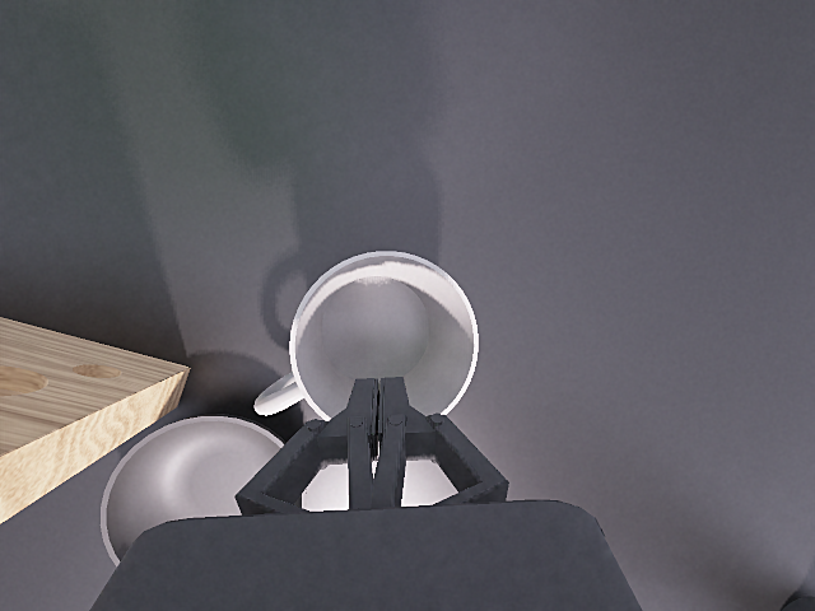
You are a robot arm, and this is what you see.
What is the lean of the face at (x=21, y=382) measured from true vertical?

~88°.

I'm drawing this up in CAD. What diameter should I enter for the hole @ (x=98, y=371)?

~0.020 metres.

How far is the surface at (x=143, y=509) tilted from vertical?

~43°.

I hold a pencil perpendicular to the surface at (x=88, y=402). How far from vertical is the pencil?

~90°.

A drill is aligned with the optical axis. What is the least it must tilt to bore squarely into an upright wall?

~80°.

